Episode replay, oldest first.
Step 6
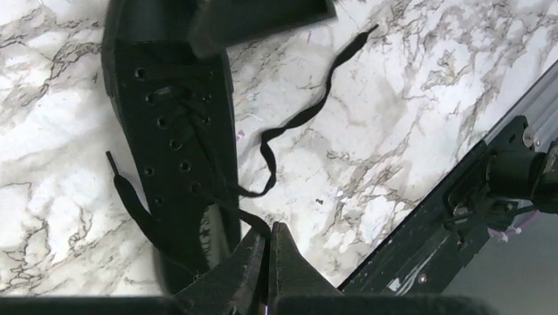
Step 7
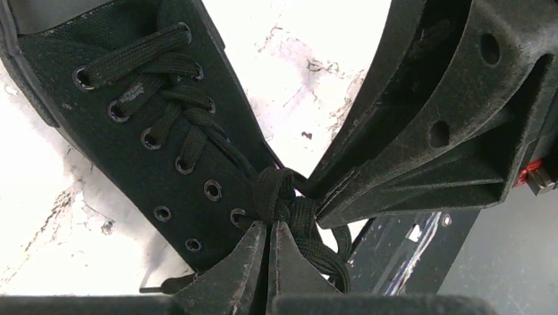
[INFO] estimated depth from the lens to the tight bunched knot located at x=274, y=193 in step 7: 15.4 centimeters
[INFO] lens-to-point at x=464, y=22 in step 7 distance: 12.4 centimeters
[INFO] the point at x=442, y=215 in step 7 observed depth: 36.2 centimeters
